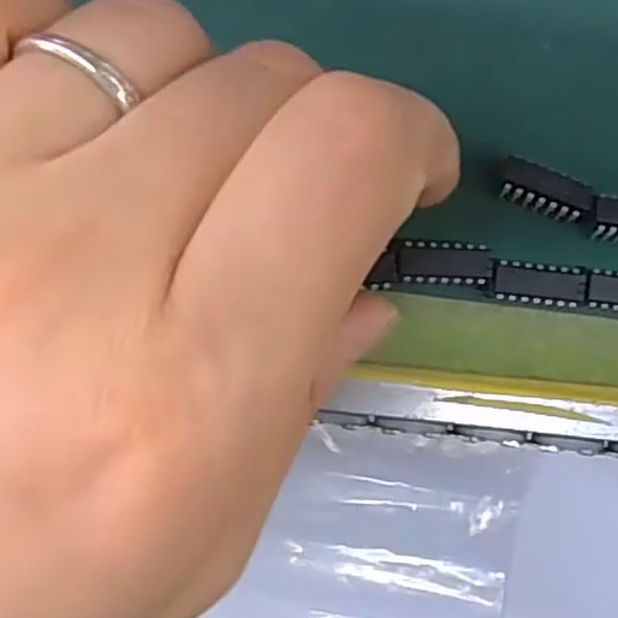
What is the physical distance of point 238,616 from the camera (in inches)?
11.19

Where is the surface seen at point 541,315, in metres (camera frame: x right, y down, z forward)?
(0.049, 0.001, 0.162)

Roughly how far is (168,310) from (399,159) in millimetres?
32

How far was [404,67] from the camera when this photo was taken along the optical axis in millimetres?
167

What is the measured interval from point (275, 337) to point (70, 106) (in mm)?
39

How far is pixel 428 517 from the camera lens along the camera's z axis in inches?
11.21

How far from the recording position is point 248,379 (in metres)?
0.09

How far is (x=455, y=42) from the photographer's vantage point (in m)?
0.17

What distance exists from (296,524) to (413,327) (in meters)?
0.15

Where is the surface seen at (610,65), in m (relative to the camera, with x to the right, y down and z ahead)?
(0.067, -0.054, 0.171)

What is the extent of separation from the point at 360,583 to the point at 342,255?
0.23m

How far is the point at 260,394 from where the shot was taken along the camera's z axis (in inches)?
3.41

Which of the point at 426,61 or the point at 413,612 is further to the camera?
the point at 413,612

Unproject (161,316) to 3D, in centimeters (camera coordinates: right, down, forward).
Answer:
(-1.6, 0.1, 8.4)

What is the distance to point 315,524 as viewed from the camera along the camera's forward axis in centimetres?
29.0

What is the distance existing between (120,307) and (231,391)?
0.01 m

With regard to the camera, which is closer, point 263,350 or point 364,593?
point 263,350

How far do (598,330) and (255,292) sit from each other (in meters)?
0.10

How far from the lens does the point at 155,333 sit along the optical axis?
0.273ft

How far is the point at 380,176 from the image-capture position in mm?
91

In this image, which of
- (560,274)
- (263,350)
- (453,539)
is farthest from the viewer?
(453,539)

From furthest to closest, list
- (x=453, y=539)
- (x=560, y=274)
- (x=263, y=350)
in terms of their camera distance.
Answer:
(x=453, y=539)
(x=560, y=274)
(x=263, y=350)

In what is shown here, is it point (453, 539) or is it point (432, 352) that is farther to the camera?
point (453, 539)
